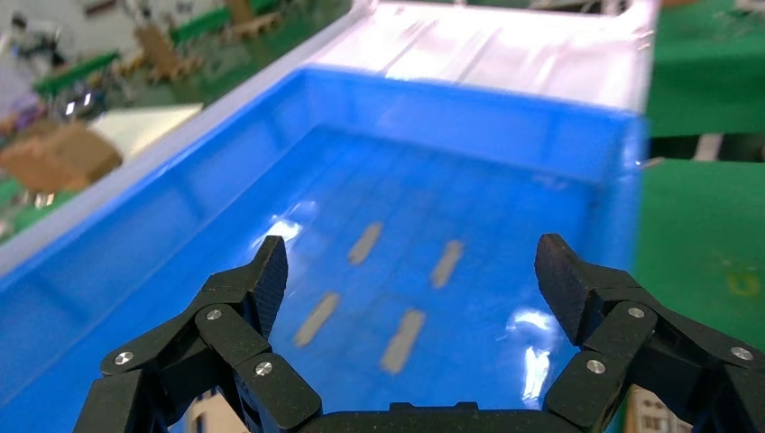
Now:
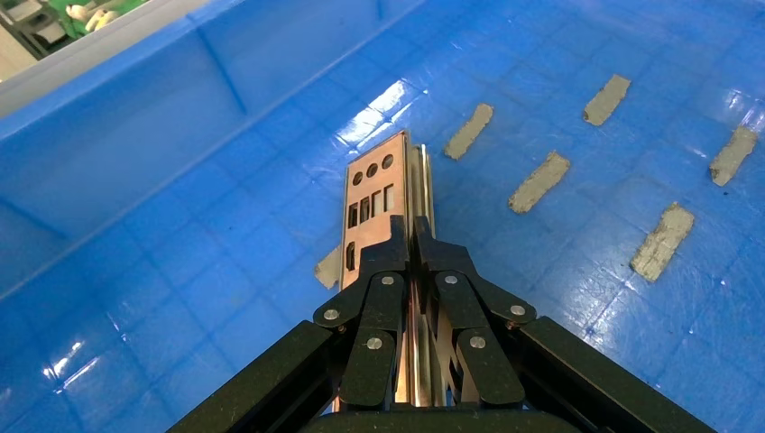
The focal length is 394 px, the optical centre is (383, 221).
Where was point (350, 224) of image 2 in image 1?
hidden
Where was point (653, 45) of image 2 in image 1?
[397, 196]
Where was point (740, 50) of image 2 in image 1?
[450, 189]
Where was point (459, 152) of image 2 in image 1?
hidden
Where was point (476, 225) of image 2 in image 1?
hidden
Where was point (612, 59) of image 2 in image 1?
[370, 211]
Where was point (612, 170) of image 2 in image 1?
[369, 294]
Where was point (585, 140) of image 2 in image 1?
[351, 276]
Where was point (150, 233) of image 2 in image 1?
out of view
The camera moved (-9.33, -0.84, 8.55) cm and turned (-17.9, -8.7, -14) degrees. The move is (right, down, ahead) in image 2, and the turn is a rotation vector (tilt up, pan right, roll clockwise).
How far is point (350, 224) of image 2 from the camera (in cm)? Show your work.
In image 1: hidden, so can't triangulate
Depth by eye ≈ 19.9 cm
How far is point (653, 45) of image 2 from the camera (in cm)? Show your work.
In image 1: (397, 196)
Lens distortion: small
With the camera's turn undone = (397, 196) rotated by (17.9, 8.7, 14) degrees = (483, 77)
Disparity in x = 483 − 653 = -170 px
Pixels from centre = 483 − 383 = 100 px
Depth = (focal length × move right − pixels from centre × move ahead) ÷ disparity = (394 × (-9.33) − 100 × 8.55) ÷ (-170) = (-3676.02 − 855) ÷ (-170) = -4531.02 ÷ (-170) = 26.7 cm
